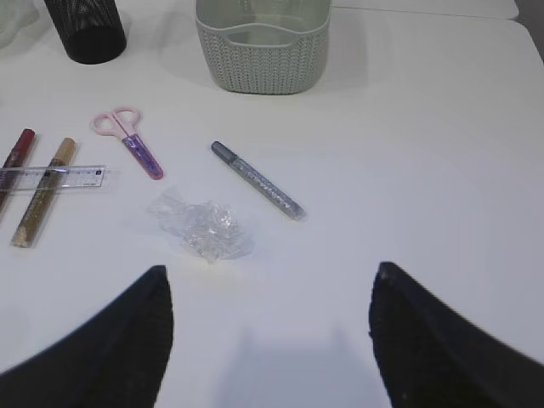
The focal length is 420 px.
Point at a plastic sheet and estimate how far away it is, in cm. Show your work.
Pixel: (202, 224)
Opposite edges: (187, 247), (217, 205)
Size in the image = sqrt((217 - 187)^2 + (247 - 205)^2) = 52 px
True size ≈ 5.1 cm
Distance = focal length * true size / size in the image = 420 * 5.1 / 52 = 41.2 cm
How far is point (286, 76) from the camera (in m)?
0.485
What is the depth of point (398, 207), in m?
0.414
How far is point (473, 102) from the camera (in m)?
0.511
